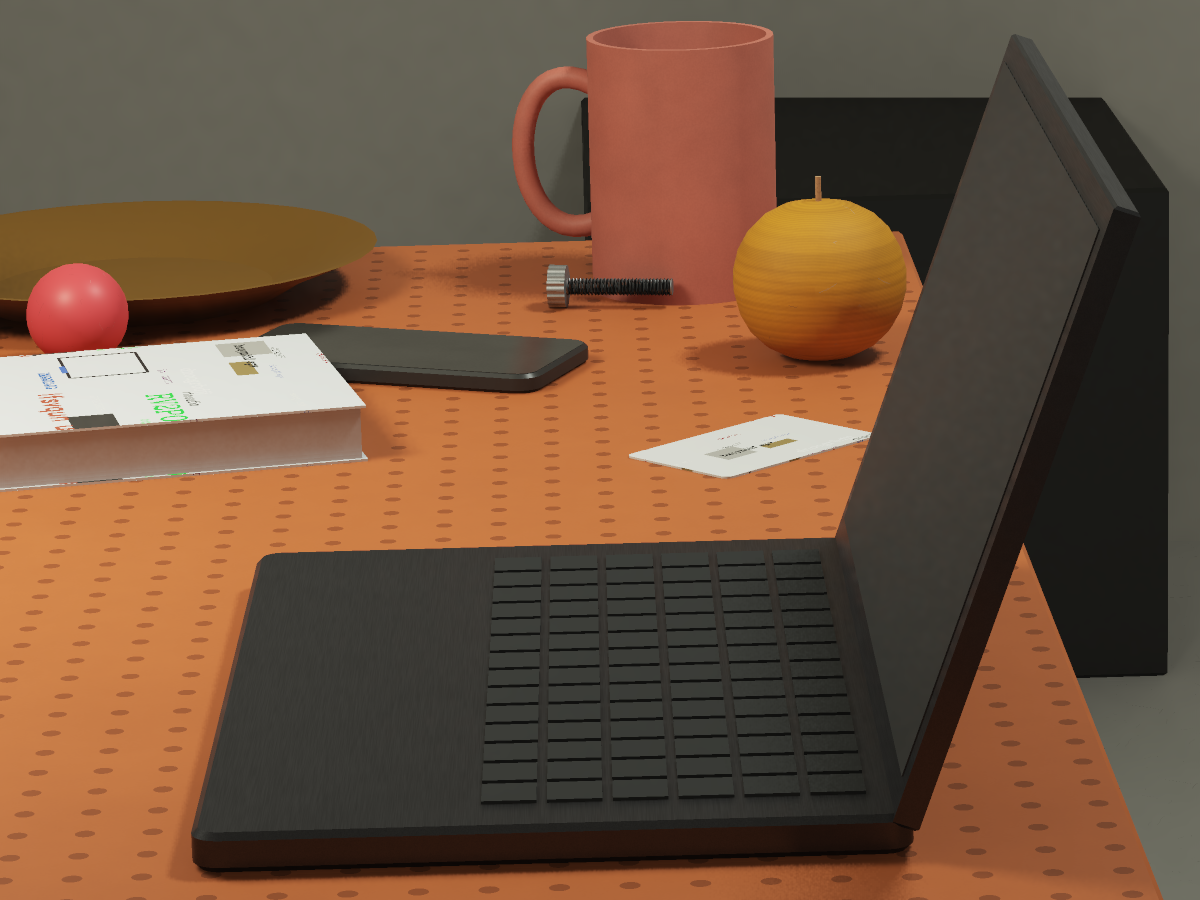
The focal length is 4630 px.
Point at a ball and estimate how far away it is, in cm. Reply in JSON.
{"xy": [77, 310], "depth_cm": 192.6}
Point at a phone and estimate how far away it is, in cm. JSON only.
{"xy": [442, 357], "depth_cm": 190.9}
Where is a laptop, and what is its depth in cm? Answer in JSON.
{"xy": [697, 636], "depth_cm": 148.9}
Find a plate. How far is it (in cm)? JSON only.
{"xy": [177, 253], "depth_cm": 214.7}
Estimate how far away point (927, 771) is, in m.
1.310
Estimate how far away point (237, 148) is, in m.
5.085
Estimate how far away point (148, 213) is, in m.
2.177
